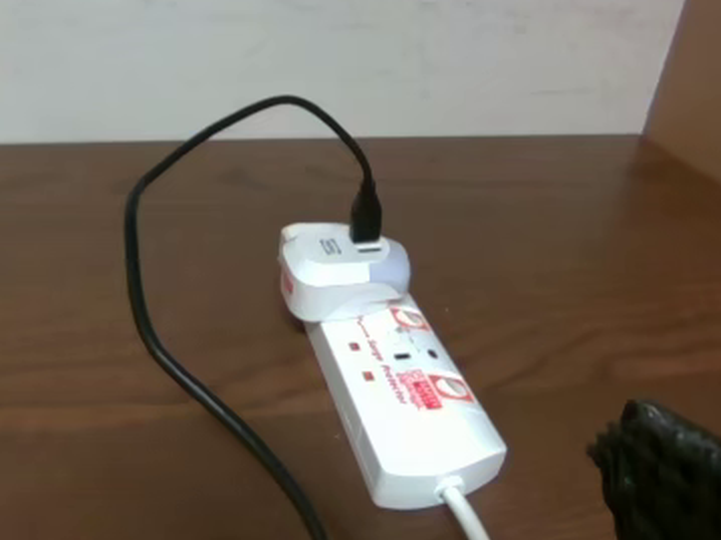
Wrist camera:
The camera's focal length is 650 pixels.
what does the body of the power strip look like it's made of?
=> it looks like it's made of hard white plastic.
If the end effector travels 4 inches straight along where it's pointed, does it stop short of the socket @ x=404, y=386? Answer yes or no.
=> Yes
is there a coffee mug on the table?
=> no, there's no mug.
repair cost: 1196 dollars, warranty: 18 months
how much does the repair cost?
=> the repair costs 1196 dollars.
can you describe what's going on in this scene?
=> a white power strip with red printing lies on a brown wood-look surface, with a white adapter plugged into its far end. a black cable runs from the adapter and loops off to the left, and a pale wall is behind it all. part of something dark and rough-looking pokes in at the lower right.
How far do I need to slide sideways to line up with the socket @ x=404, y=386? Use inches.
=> right 2.6
